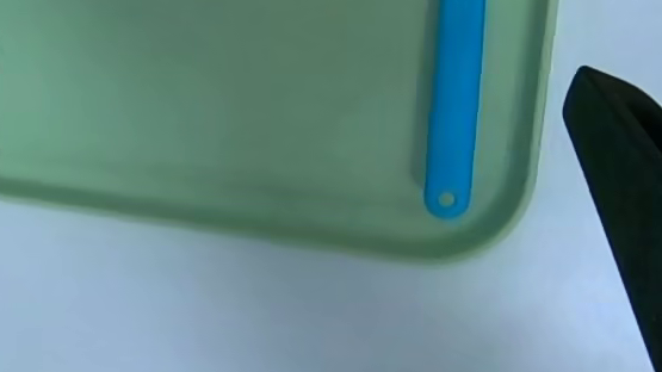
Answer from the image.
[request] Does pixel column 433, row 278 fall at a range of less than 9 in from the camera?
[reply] no
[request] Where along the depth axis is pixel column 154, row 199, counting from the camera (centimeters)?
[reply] Maybe 29.1 cm.
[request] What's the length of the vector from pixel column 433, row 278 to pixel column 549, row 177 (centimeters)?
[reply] Straight line: 5.2 cm.
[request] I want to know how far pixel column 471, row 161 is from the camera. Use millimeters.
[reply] Around 259 mm.
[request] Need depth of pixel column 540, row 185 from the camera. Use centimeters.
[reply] Roughly 27.5 cm from the viewpoint.
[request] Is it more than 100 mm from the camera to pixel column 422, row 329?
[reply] yes
